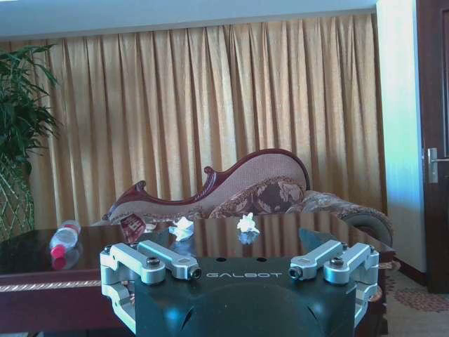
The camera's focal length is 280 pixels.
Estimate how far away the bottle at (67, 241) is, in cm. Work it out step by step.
True size: about 6.6 cm
Opposite edges: (55, 232), (74, 246)
Size in the image = sqrt((74 - 55)^2 + (246 - 232)^2) = 24 px
Depth = focal length * true size / size in the image = 280 * 6.6 / 24 = 77.0 cm
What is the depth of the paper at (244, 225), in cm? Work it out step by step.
True size: about 5.6 cm
Opposite edges: (238, 228), (255, 222)
Size in the image = sqrt((255 - 238)^2 + (228 - 222)^2) = 18 px
Depth = focal length * true size / size in the image = 280 * 5.6 / 18 = 87.1 cm
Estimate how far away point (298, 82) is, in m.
2.779
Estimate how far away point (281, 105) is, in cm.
279.4
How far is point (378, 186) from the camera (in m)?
2.777
